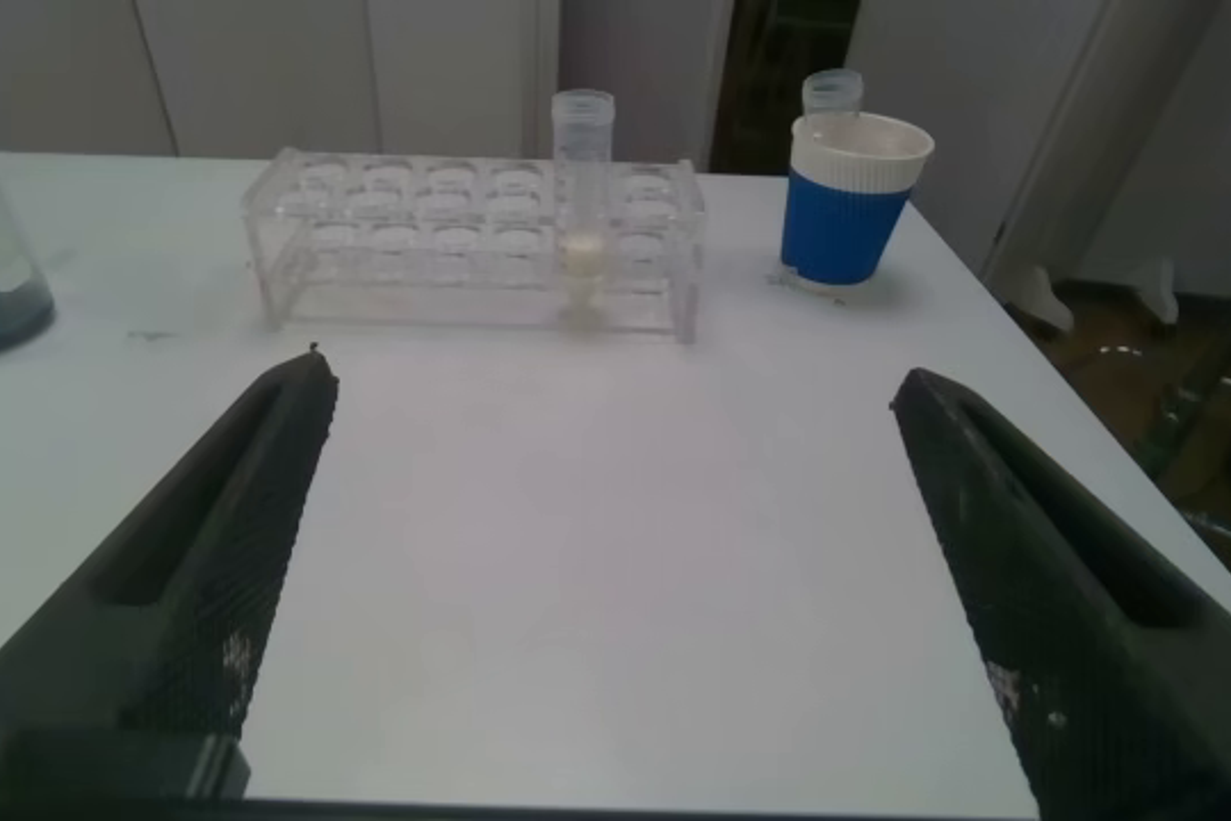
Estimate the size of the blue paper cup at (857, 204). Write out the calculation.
Physical size: about 9.8 cm
Opposite edges: (849, 285), (866, 114)
Size in pixels = sqrt((866 - 849)^2 + (285 - 114)^2) = 172 px
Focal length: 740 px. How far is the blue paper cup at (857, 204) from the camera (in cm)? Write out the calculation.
Distance = focal length * physical size / size in pixels = 740 * 9.8 / 172 = 42.2 cm
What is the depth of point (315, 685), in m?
0.252
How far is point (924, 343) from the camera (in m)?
0.415
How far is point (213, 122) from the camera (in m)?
1.367
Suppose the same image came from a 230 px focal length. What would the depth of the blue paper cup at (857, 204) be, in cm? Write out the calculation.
Distance = focal length * physical size / size in pixels = 230 * 9.8 / 172 = 13.1 cm
